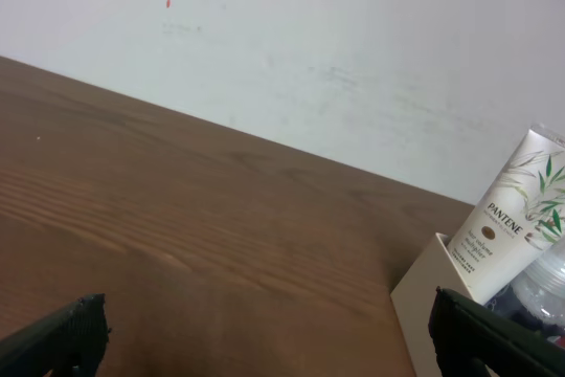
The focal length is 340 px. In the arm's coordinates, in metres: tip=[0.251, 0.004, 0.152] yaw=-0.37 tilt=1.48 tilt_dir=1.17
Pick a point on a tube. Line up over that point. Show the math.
Tube: pixel (537, 202)
Where the gripper would land: below the picture
Offset right in the picture ≈ 0.210 m
Offset up in the picture ≈ 0.139 m
Picture right, in the arm's axes = (cos(yaw), sin(yaw)) = (cos(-0.37), sin(-0.37)) = (0.932, -0.362)
Picture up, in the arm's axes = (-sin(yaw), cos(yaw)) = (0.362, 0.932)
Move = offset right × picture right + offset up × picture up = 0.210 × (0.932, -0.362) + 0.139 × (0.362, 0.932) = (0.246, 0.054) m
Target = tip + move = (0.251, 0.004) + (0.246, 0.054) = (0.497, 0.058) m
Length of the move = √(0.246² + 0.054²) = 0.252 m
Lined up already (within 0.02 m)? 0.252 ≥ 0.02, so no
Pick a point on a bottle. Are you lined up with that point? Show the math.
Bottle: pixel (535, 302)
Where the gripper would land: below the picture
Offset right in the picture ≈ 0.245 m
Offset up in the picture ≈ 0.112 m
Picture right, in the arm's axes = (cos(yaw), sin(yaw)) = (cos(-0.37), sin(-0.37)) = (0.932, -0.362)
Picture up, in the arm's axes = (-sin(yaw), cos(yaw)) = (0.362, 0.932)
Move = offset right × picture right + offset up × picture up = 0.245 × (0.932, -0.362) + 0.112 × (0.362, 0.932) = (0.269, 0.016) m
Target = tip + move = (0.251, 0.004) + (0.269, 0.016) = (0.520, 0.020) m
Length of the move = √(0.269² + 0.016²) = 0.269 m
Lined up (within 0.02 m)? 0.269 ≥ 0.02, so no
